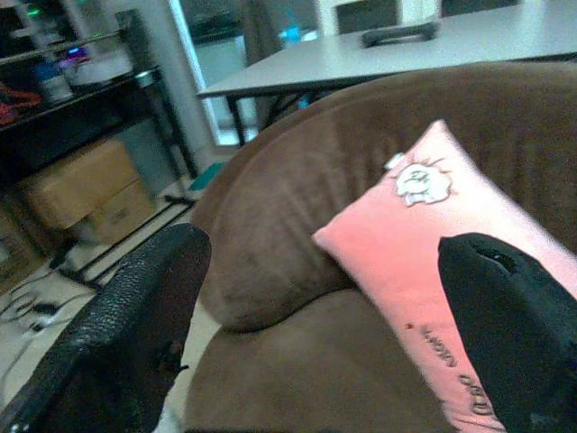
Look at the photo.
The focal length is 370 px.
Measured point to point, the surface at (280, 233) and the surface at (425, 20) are 98.3 centimetres apart.
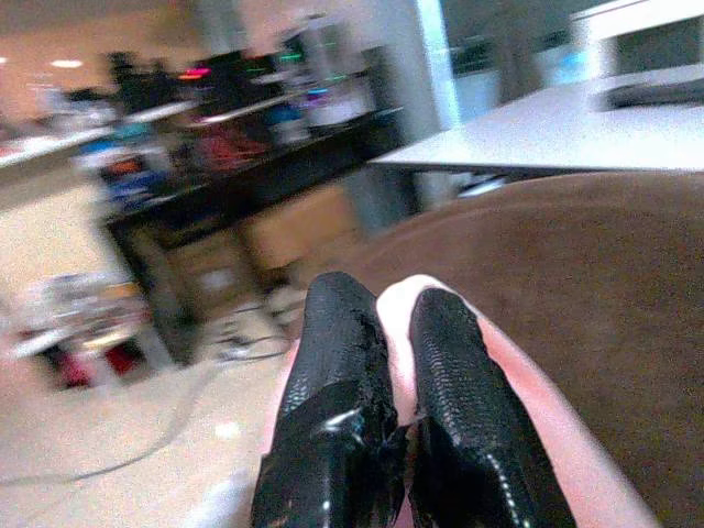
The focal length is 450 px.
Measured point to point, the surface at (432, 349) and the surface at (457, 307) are 1.3 centimetres apart.
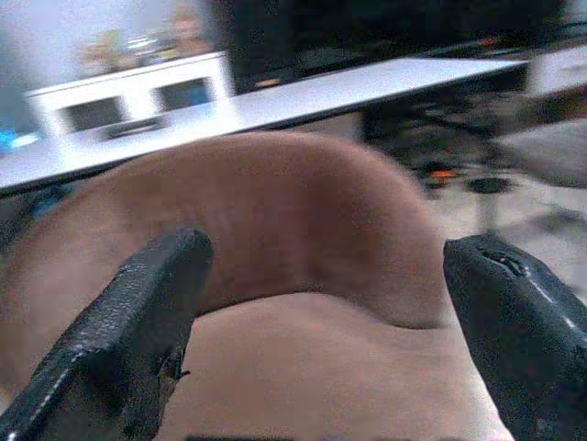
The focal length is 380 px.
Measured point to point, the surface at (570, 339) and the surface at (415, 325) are 69.2 centimetres apart.
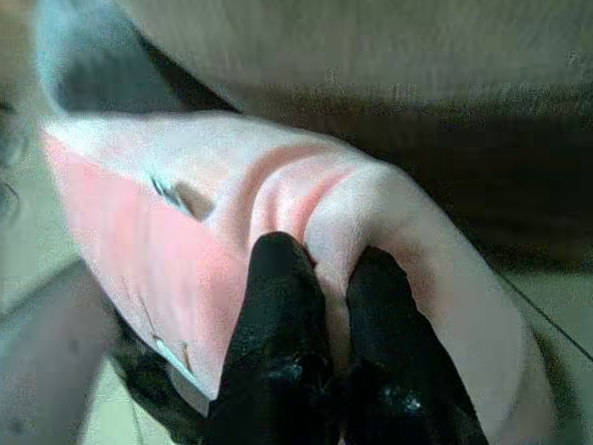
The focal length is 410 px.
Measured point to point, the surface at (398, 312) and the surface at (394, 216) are 3.2 centimetres apart.
